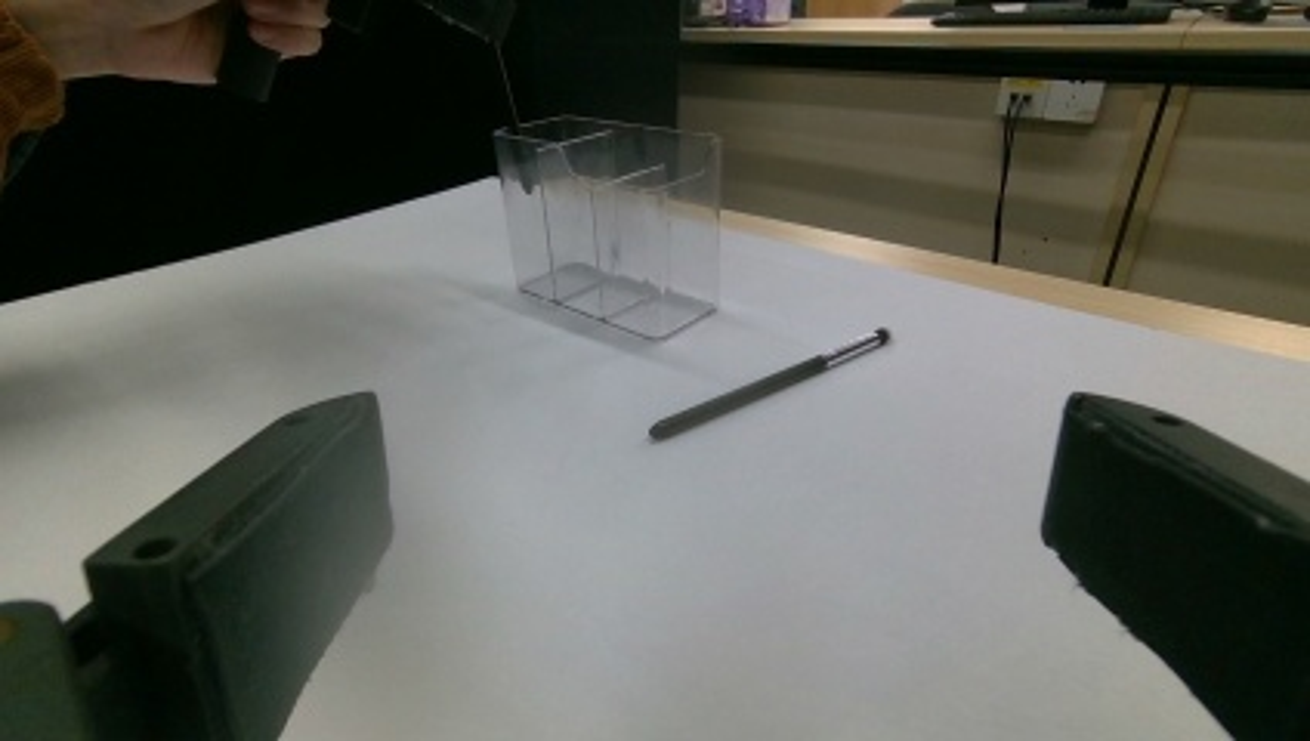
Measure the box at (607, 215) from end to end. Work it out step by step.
Actual size ≈ 12.2 cm
Opposite edges: (607, 121), (607, 322)
Size in the image = 322 - 121 = 201 px
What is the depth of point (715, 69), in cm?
161.7
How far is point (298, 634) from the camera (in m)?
0.067
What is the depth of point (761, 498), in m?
0.255
